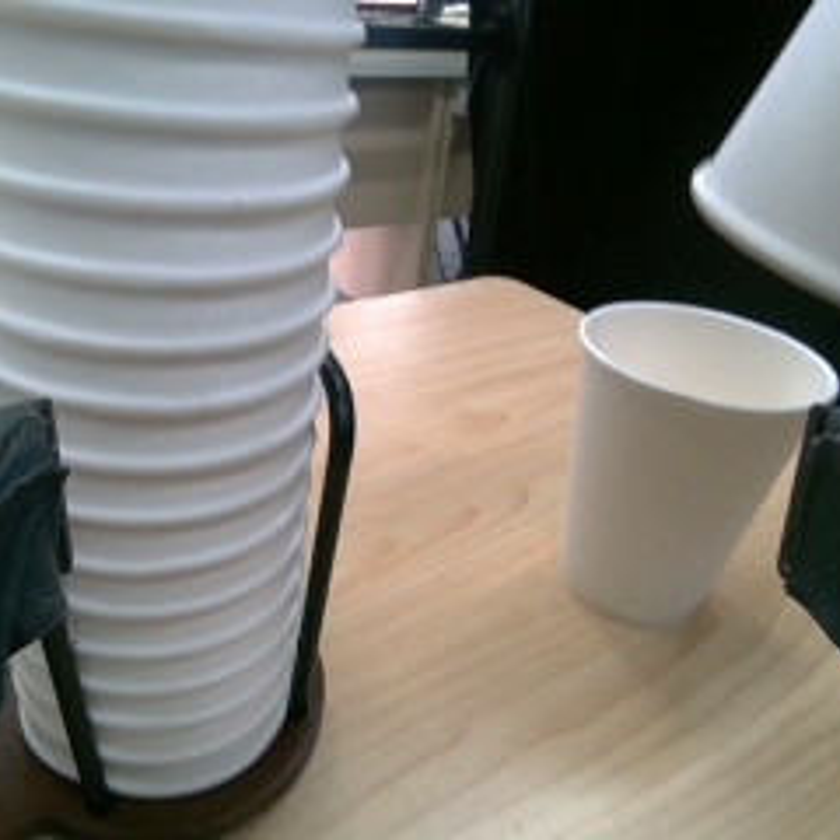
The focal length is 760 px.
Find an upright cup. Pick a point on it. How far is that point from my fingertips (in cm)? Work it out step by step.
Where the fingertips would meet: at (415, 463), depth: about 11.2 cm
Upright cup: at (684, 456), depth: about 25.5 cm
Forward = object depth - fingertip depth = 25.5 - 11.2 = 14.3 cm
Right of the fingertips: about 10.5 cm
Down from the fingertips: about 0.6 cm
Straight-line distance = sqrt(forward^2 + right^2 + down^2) = sqrt(14.3^2 + 10.5^2 + 0.6^2) = 17.8 cm
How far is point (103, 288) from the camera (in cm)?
14.0
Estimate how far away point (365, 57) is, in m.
1.623
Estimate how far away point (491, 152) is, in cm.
150.8
